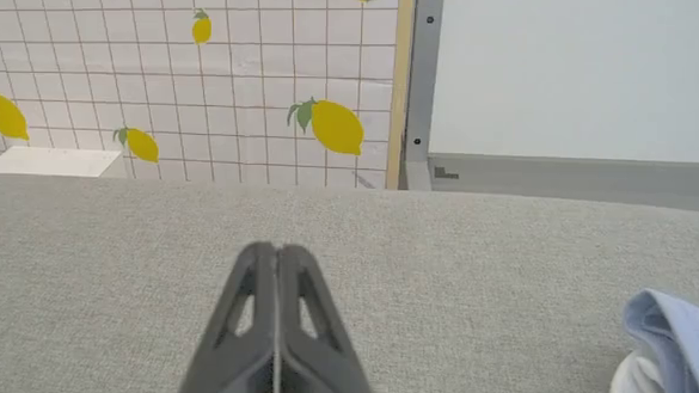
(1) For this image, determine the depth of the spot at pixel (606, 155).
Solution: ~1.039 meters
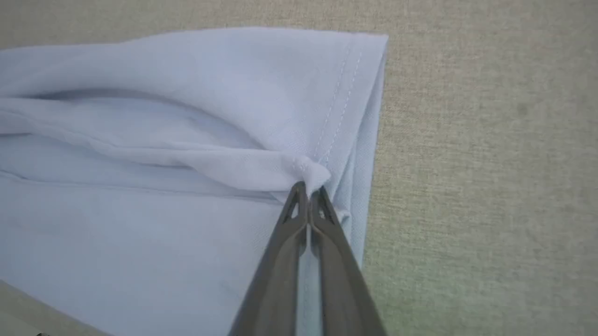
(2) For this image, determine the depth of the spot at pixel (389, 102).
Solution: ~0.117 meters
